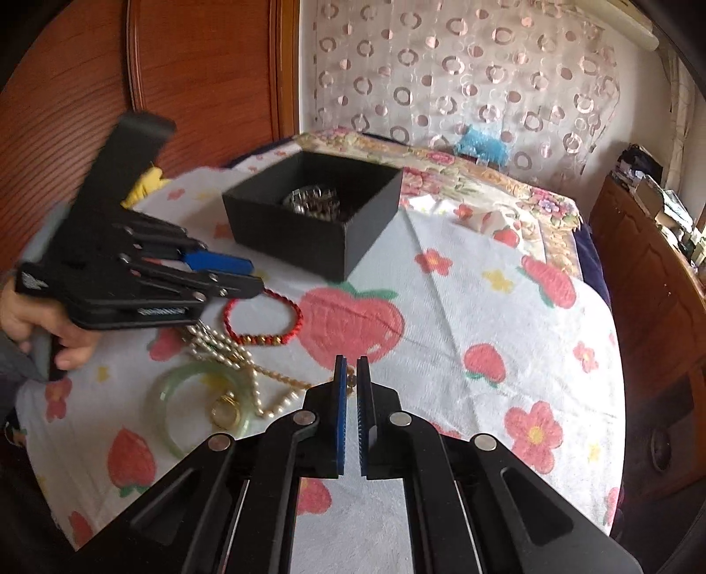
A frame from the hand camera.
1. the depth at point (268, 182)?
25.8 centimeters.
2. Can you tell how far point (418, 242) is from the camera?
26.1 centimeters.
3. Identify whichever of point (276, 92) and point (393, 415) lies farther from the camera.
Point (276, 92).
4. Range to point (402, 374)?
16.9 centimeters.
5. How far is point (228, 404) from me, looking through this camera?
14.6 centimeters.
